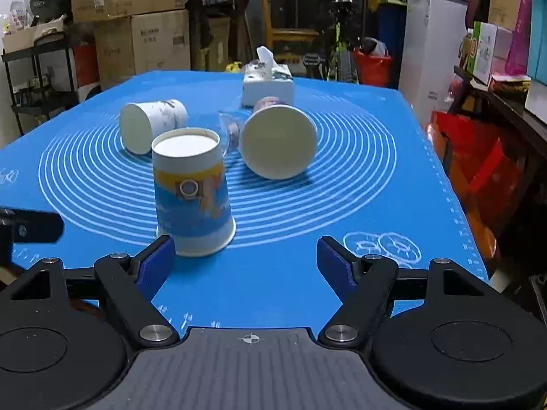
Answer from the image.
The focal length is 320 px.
Which side should I shove the white paper cup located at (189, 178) from, right or left, so it slides out of the frame across the more distant side edge?
Answer:
left
Is the white paper cup's pixel x-coordinate less than half the image width?
Answer:
yes
